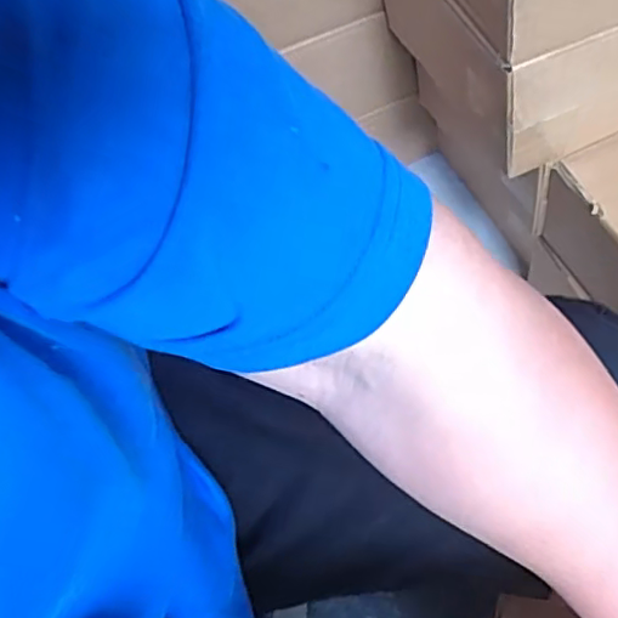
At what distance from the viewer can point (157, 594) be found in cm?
31.8

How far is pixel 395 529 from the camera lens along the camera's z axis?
0.357m

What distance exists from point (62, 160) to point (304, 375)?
4.11 inches

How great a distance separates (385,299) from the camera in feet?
0.679

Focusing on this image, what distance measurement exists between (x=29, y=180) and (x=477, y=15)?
40.4cm

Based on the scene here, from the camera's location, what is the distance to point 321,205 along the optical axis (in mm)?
199

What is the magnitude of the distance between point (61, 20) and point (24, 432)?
115mm

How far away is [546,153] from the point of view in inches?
22.28

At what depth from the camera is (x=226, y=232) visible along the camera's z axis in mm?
193

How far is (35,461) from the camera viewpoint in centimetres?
23.0

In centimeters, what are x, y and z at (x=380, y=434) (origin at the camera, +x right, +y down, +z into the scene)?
(2.6, 4.3, 24.3)

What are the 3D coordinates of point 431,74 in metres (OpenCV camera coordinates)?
(0.120, -0.226, 0.656)

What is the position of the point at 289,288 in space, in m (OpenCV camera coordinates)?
(-0.004, -0.006, 0.203)

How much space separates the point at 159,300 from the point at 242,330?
0.024 m

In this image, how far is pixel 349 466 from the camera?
34.8 cm

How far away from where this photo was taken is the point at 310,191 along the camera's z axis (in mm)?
198

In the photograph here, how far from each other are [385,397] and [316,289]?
0.159ft
